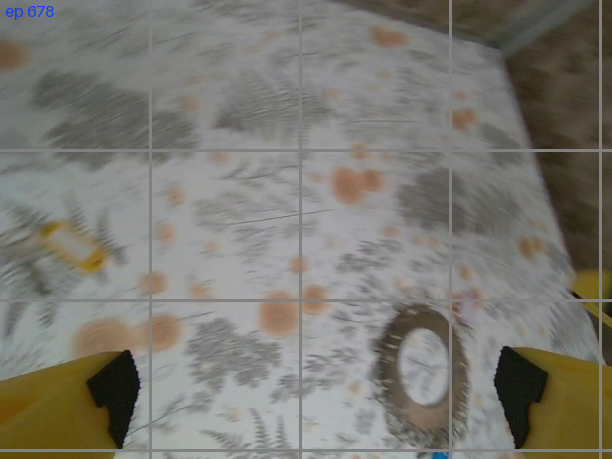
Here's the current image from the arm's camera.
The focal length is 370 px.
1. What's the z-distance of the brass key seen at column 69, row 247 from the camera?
Estimated at 275mm.
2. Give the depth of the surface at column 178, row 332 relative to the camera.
Roughly 302mm.
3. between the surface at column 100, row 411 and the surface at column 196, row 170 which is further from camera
Probably the surface at column 196, row 170.
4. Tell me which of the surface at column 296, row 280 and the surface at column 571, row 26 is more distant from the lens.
I'd go with the surface at column 571, row 26.
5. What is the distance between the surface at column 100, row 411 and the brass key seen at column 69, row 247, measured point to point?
It comes to 238mm.
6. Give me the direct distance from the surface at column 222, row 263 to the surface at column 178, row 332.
About 69mm.
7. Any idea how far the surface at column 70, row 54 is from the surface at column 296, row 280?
That's roughly 283mm.
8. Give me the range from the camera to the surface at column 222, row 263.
I'd estimate 337mm.
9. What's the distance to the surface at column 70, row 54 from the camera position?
Close to 314mm.
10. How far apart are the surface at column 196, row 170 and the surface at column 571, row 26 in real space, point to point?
Straight line: 755mm.
